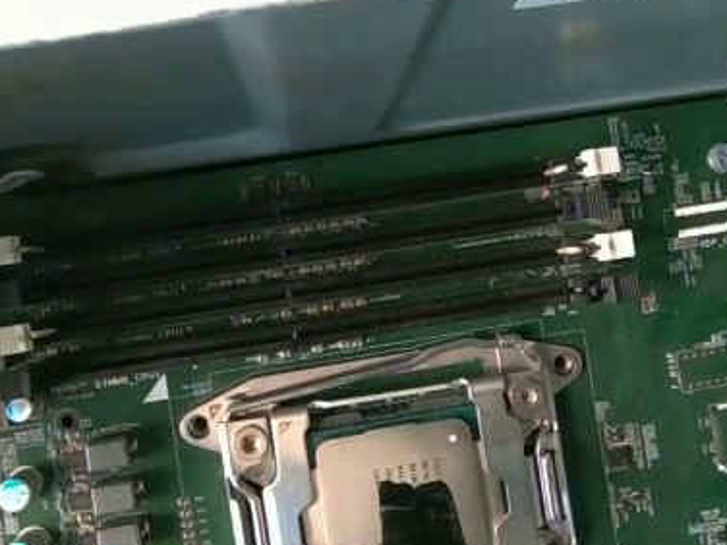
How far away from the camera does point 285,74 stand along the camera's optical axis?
119mm

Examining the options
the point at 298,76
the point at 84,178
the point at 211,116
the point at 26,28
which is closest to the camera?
the point at 26,28

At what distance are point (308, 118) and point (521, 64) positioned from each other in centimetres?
4.5

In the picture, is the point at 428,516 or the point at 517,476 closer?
the point at 428,516

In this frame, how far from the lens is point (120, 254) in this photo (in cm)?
19.1

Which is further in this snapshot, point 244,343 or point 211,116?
point 244,343

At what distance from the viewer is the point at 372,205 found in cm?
19.4

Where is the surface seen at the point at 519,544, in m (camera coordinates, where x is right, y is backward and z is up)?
(0.038, -0.193, -0.066)

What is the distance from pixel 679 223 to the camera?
0.20 meters

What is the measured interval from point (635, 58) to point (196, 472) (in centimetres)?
14.0

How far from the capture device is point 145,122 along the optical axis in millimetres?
151

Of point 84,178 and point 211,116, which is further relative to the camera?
point 84,178

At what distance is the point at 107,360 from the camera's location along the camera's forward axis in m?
0.19

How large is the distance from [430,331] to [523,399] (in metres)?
0.03

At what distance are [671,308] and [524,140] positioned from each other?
5.9 centimetres

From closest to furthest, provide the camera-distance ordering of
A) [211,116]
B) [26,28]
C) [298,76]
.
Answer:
[26,28] < [298,76] < [211,116]

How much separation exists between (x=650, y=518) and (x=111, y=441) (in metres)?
0.14

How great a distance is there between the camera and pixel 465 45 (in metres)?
0.12

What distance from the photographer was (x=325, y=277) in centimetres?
19.4

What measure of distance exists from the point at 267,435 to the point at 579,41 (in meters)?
0.12

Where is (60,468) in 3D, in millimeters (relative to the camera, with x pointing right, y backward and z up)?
(-75, -193, -48)

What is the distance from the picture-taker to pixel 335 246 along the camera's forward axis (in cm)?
19.4

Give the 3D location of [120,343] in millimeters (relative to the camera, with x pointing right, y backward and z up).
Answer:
(-60, -192, -17)
